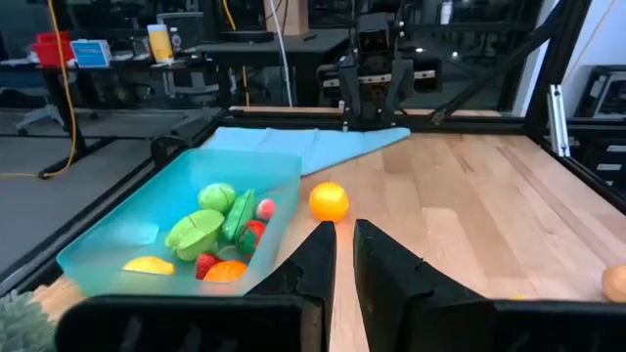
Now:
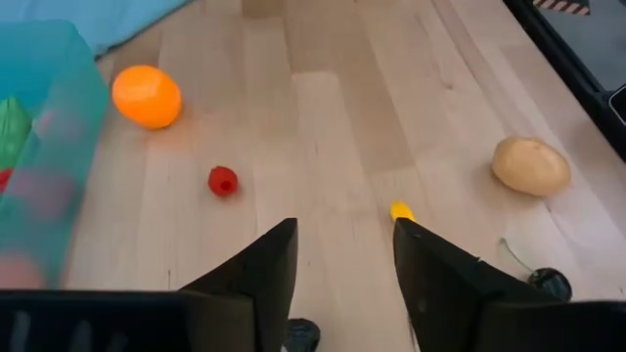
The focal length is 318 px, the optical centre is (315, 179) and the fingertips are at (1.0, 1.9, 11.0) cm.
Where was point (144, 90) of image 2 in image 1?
[332, 196]
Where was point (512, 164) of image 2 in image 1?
[620, 285]
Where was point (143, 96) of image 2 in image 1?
[329, 201]
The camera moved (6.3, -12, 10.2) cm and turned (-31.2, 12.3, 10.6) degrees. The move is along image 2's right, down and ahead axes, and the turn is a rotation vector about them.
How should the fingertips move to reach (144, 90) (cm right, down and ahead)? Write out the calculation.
In image 1: (332, 196)
Lens distortion: small
With the camera's turn undone = (332, 196) rotated by (31.2, -12.3, -10.6) degrees = (245, 11)
Shift in x = 245 - 144 = 101 px
Pixels from centre = 245 - 315 = -70 px
Depth = (focal length * move right - pixels from centre * move ahead) / shift = (318 * 6.3 - (-70) * 10.2) / 101 = (2003.4 - (-714)) / 101 = 2717.4 / 101 = 26.9 cm
Right of the camera ≈ -14.7 cm
Down from the camera ≈ -7.6 cm
Offset = (right, down, depth) - fingertips = (-14.7, -7.6, 26.9) - (1.0, 1.9, 11.0) = (-15.7, -9.5, 15.9) cm
Between the fingers? no
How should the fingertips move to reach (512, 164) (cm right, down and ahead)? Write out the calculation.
In image 1: (620, 285)
Lens distortion: small
With the camera's turn undone = (620, 285) rotated by (31.2, -12.3, -10.6) degrees = (510, 60)
Shift in y = 60 - 164 = -104 px
Pixels from centre = 60 - 179 = -119 px
Depth = (focal length * move down - pixels from centre * move ahead) / shift = (318 * (-12) - (-119) * 10.2) / (-104) = (-3816 - (-1213.8)) / (-104) = -2602.2 / (-104) = 25.0 cm
Right of the camera ≈ 15.6 cm
Down from the camera ≈ -1.2 cm
Offset = (right, down, depth) - fingertips = (15.6, -1.2, 25.0) - (1.0, 1.9, 11.0) = (14.6, -3.1, 14.0) cm
Between the fingers? no
